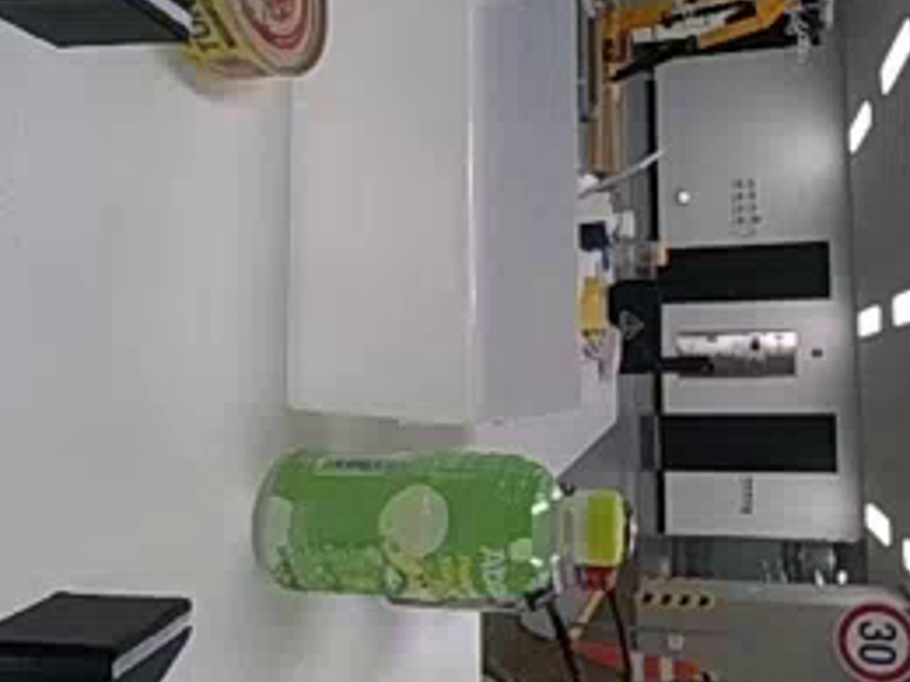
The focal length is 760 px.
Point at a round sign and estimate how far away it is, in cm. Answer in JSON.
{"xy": [876, 638], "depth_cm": 428.6}
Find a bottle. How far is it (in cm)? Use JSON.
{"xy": [439, 529], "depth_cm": 30.7}
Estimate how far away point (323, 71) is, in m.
0.353
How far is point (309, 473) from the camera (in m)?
0.329
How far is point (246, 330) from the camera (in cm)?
32.1
